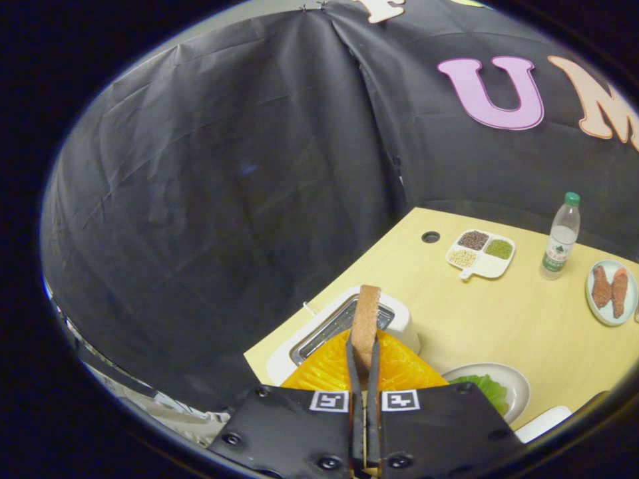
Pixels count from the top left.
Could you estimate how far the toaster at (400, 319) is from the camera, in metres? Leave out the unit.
0.233
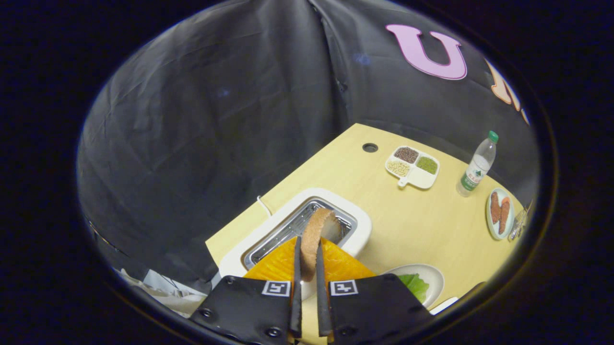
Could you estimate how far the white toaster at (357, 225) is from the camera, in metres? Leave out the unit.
0.162
